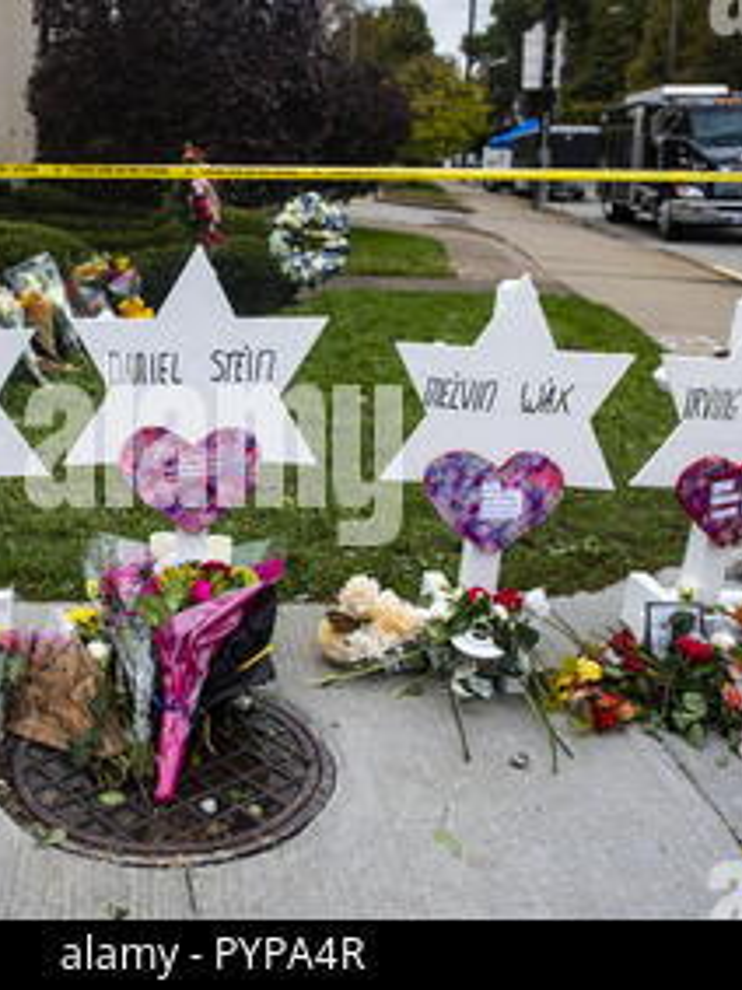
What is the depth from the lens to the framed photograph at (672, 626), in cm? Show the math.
Edge pixels: (643, 628), (703, 628)
Real size across the view ≈ 21.7 cm
Size in pixels = 703 − 643 = 60 px
Focal length ≈ 1170 px
Depth = focal length × real size / size in pixels = 1170 × 21.7 / 60 = 423.1 cm
